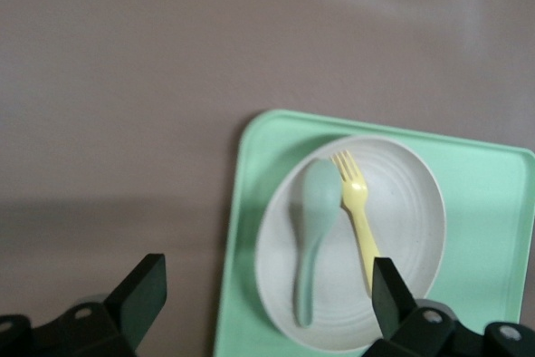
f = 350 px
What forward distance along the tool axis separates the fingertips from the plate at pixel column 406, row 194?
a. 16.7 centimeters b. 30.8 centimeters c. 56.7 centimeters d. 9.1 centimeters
a. 16.7 centimeters
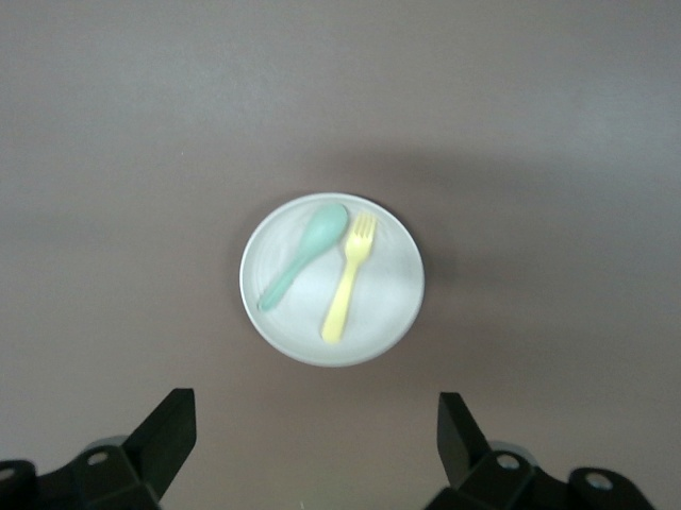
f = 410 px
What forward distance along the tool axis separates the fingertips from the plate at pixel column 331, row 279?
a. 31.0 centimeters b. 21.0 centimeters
a. 31.0 centimeters
